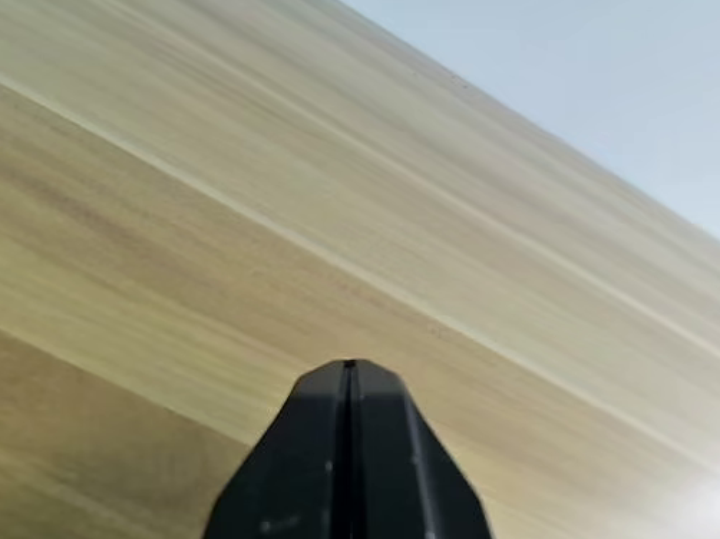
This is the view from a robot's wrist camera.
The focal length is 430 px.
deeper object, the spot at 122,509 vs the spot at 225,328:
The spot at 225,328.
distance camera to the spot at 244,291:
140 millimeters.
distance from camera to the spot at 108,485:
90 millimeters.
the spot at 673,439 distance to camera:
184 millimeters.
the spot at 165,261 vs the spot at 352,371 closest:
The spot at 352,371.
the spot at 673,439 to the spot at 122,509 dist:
210 millimeters.
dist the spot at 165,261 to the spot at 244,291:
26 millimeters.
